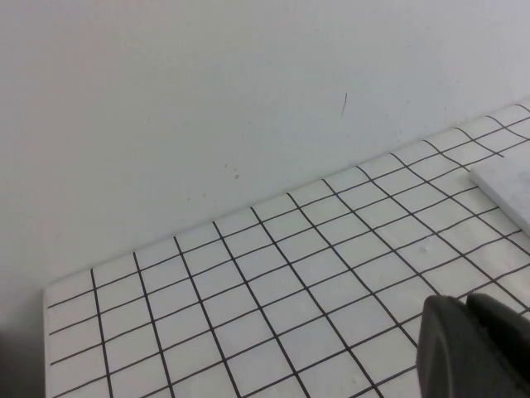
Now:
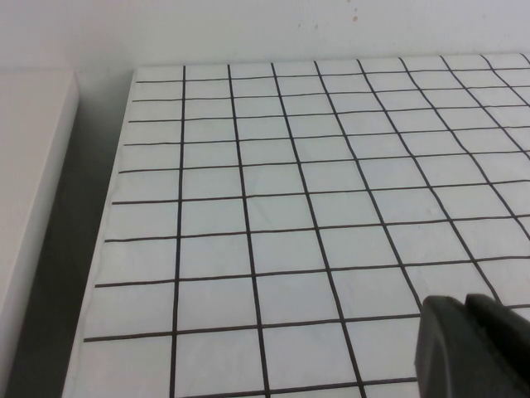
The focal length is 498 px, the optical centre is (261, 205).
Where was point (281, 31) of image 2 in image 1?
[174, 208]
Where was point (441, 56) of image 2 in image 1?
[324, 180]
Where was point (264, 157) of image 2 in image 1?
[190, 361]
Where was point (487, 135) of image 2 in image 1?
[382, 262]
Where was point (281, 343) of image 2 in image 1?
out of view
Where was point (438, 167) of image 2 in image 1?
[349, 317]
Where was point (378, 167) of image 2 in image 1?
[297, 337]
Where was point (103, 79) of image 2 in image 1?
[15, 307]
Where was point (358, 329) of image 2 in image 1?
out of view
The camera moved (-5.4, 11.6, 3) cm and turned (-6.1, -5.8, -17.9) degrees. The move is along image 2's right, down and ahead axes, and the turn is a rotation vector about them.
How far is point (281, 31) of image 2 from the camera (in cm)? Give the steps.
Same point in image 1: (174, 208)
Lens distortion: small
With the camera's turn undone = (174, 208) rotated by (6.1, 5.8, 17.9) degrees = (235, 137)
Disparity in y = 137 − 31 = 106 px
Pixels from centre = 137 − 205 = -68 px
Depth = (focal length × move down − pixels from centre × move ahead) ÷ disparity = (498 × 11.6 − (-68) × 3) ÷ 106 = (5776.8 − (-204)) ÷ 106 = 5980.8 ÷ 106 = 56.4 cm
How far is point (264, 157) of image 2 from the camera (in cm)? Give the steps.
Same point in image 1: (190, 361)
Lens distortion: small
With the camera's turn undone = (190, 361) rotated by (6.1, 5.8, 17.9) degrees = (207, 283)
Disparity in y = 283 − 157 = 126 px
Pixels from centre = 283 − 205 = 78 px
Depth = (focal length × move down − pixels from centre × move ahead) ÷ disparity = (498 × 11.6 − 78 × 3) ÷ 126 = (5776.8 − 234) ÷ 126 = 5542.8 ÷ 126 = 44.0 cm
